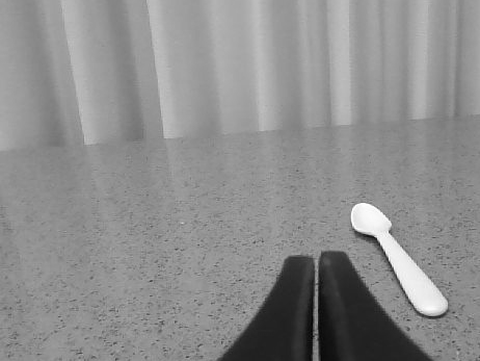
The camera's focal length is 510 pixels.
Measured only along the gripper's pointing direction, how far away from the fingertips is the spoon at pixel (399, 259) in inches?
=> 8.6 inches or so.
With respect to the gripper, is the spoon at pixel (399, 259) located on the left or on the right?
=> Hmm, right.
